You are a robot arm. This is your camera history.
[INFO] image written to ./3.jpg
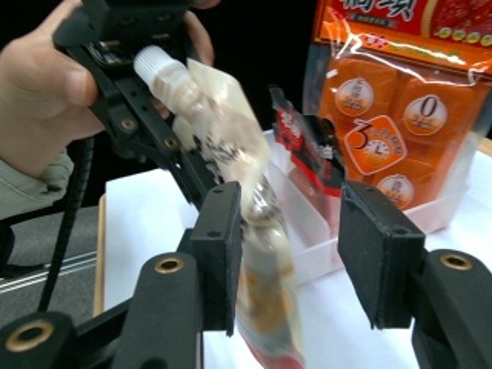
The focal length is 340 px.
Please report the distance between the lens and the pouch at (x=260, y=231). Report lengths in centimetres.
14.3
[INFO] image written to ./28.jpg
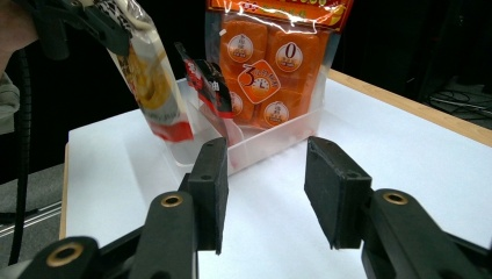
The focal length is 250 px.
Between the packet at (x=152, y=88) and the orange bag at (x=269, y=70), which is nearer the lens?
packet
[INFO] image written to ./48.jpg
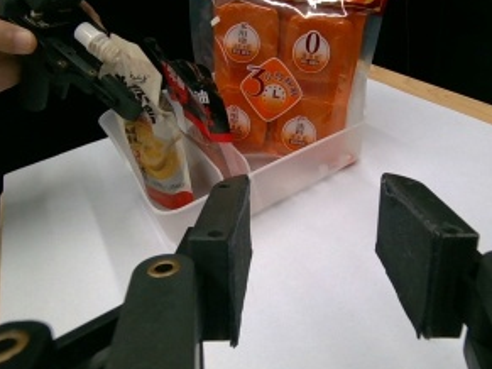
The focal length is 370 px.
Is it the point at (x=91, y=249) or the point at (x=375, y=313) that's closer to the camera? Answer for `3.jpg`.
point at (x=375, y=313)
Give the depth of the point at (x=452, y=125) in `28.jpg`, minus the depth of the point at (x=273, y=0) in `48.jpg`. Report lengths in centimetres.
5.9
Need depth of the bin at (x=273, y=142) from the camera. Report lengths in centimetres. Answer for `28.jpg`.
33.5
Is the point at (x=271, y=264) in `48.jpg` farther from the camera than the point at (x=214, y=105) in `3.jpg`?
Yes.
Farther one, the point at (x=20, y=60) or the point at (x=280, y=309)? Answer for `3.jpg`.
point at (x=20, y=60)
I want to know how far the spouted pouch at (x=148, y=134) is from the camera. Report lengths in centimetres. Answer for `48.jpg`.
33.2
